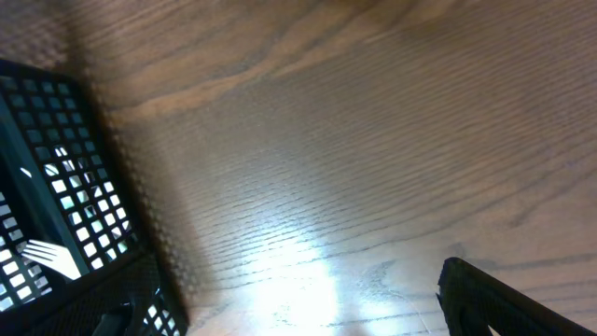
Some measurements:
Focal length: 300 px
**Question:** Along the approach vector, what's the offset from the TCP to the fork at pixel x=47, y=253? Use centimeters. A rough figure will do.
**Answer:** 14 cm.

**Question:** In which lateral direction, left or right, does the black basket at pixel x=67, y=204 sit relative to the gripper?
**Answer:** Left.

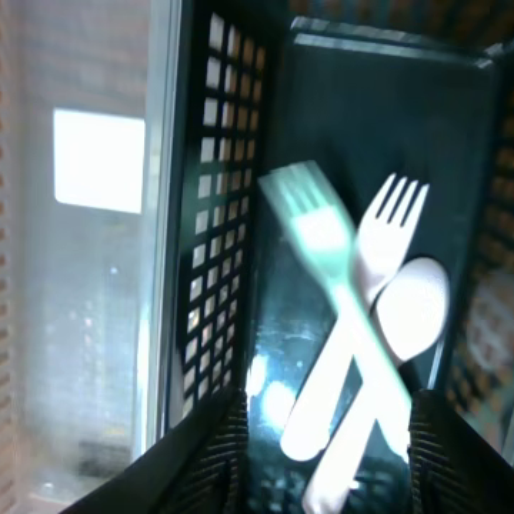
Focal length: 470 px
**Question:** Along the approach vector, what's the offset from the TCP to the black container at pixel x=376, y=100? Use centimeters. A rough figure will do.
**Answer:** 15 cm.

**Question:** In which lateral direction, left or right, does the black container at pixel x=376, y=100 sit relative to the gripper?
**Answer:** Right.

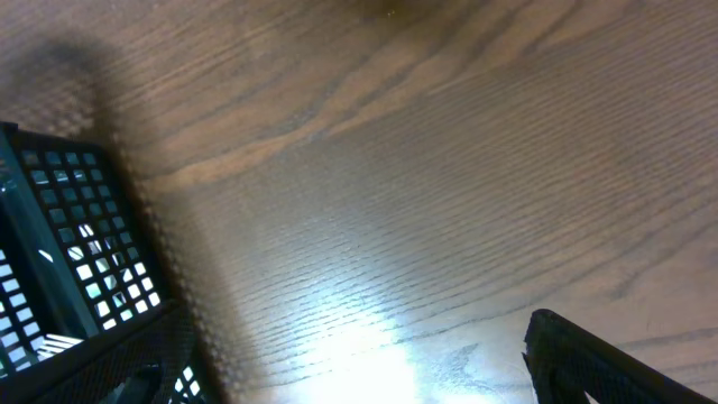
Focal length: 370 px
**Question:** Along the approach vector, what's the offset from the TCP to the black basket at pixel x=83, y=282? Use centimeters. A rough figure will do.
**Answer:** 10 cm.

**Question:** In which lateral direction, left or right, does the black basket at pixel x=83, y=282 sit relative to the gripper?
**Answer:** Left.

